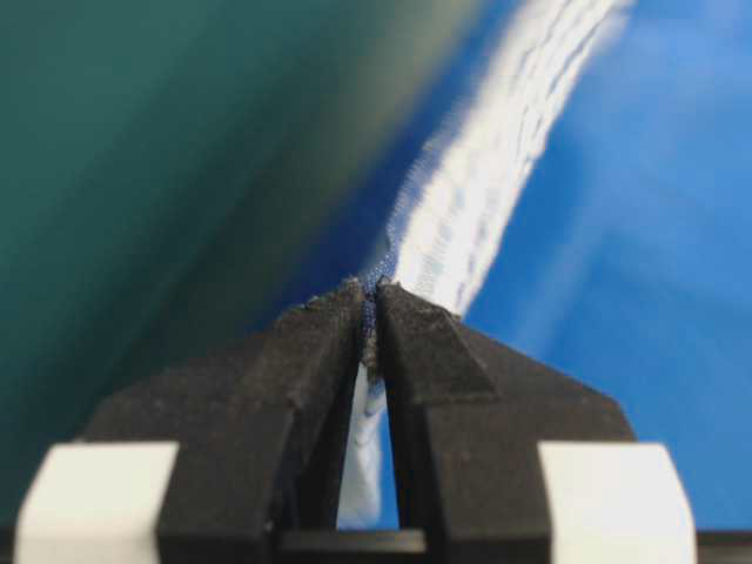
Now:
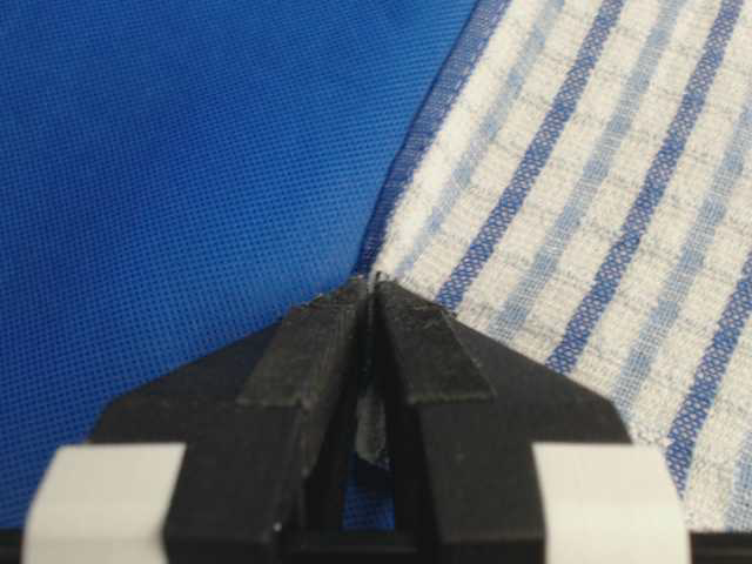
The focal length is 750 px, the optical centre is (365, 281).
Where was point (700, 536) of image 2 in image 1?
on the gripper
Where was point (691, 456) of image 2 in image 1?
moved
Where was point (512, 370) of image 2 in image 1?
on the gripper
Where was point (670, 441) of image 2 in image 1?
moved
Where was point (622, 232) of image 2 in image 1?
out of view
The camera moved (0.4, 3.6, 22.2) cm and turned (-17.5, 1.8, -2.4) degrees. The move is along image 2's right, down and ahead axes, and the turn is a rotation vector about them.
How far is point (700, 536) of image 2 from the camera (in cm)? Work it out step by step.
Same point in image 1: it moves with the camera, so can't triangulate
Estimated depth ≈ 8.5 cm
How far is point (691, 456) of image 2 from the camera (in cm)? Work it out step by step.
Same point in image 1: it moved, so can't triangulate
Estimated depth ≈ 8.8 cm
